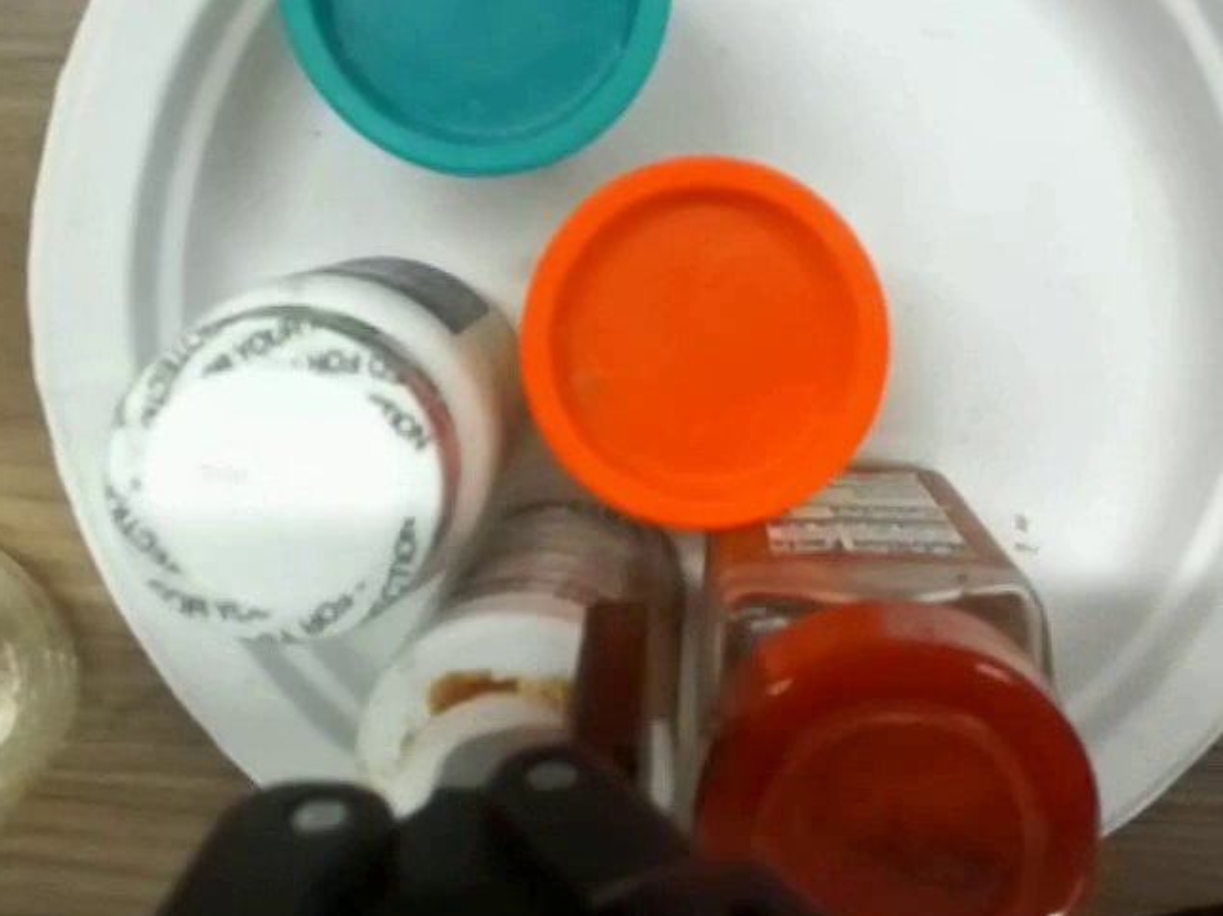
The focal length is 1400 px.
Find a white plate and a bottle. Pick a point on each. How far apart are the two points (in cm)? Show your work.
White plate: at (1016, 35), depth ≈ 23.2 cm
Bottle: at (896, 781), depth ≈ 14.5 cm
Offset in the image plane ≈ 11.0 cm
Depth offset = 23.2 - 14.5 = 8.7 cm
Distance = √(offset in the image plane² + depth offset²) = √(11.0² + 8.7²) = 14.0 cm
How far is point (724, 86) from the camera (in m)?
0.235
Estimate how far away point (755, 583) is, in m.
0.172
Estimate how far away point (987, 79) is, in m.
0.234
